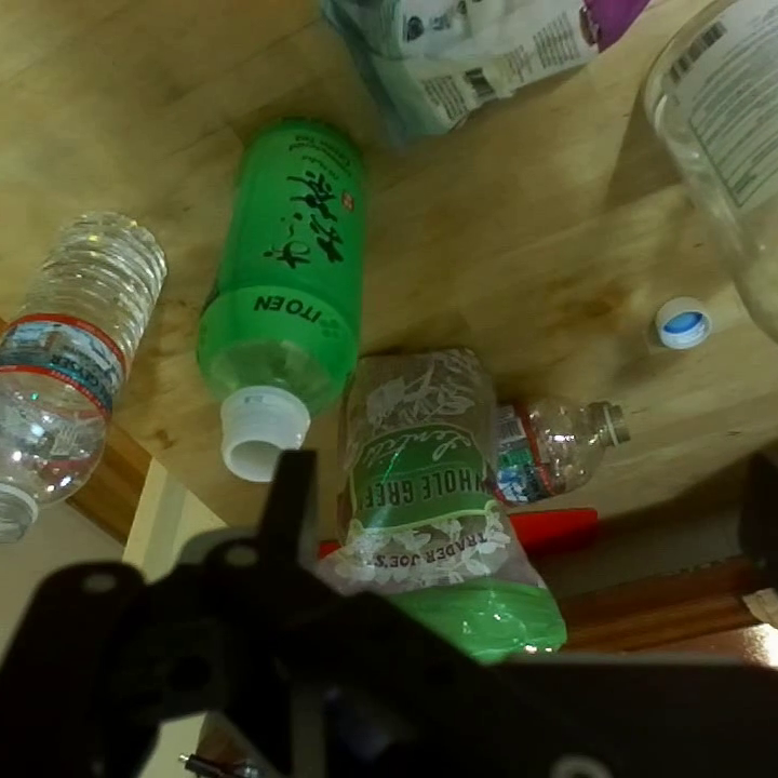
### distance from camera to the white cap near x=264, y=412?
A) 267 millimeters
B) 494 millimeters
A) 267 millimeters

### Is the green bottle near x=282, y=314 small enough across to fit a 33 millimeters opening?
A) No
B) Yes
A) No

### How far do you reckon the green bottle near x=282, y=314 is from the white cap near x=264, y=412?
A) 27 millimeters
B) 40 millimeters
B) 40 millimeters

